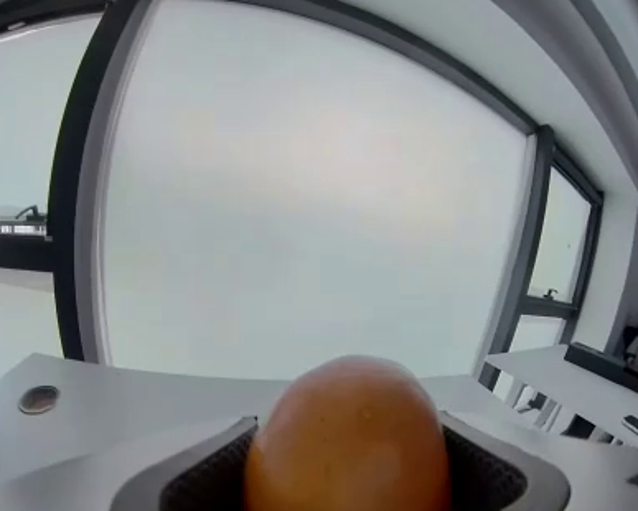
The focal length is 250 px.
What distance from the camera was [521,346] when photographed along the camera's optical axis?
3.572 ft

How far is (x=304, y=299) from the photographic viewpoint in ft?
2.569

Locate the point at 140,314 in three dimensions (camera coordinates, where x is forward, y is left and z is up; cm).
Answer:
(65.6, 53.3, -15.6)

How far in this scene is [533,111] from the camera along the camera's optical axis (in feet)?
2.673

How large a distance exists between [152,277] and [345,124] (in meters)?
0.727

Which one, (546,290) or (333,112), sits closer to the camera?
(333,112)

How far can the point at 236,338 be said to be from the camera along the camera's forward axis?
74.0 centimetres

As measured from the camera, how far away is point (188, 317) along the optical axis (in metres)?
0.696

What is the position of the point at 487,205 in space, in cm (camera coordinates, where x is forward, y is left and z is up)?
(93.8, -71.3, 23.9)

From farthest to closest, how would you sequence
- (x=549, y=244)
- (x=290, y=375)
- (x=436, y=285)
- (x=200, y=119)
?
(x=549, y=244), (x=436, y=285), (x=290, y=375), (x=200, y=119)

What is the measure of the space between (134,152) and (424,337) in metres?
1.184

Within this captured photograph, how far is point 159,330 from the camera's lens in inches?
26.58

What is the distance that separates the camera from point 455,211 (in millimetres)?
897

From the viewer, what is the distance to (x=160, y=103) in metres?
0.606

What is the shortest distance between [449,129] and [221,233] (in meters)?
0.881

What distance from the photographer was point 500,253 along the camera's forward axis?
0.999 meters

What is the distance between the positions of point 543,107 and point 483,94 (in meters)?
0.288

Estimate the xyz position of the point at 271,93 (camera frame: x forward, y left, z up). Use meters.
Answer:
(0.681, 0.145, 0.475)

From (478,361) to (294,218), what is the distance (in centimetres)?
116.4

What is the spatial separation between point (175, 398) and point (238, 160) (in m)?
0.601

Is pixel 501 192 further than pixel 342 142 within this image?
Yes

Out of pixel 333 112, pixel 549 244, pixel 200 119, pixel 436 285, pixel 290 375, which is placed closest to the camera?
pixel 200 119
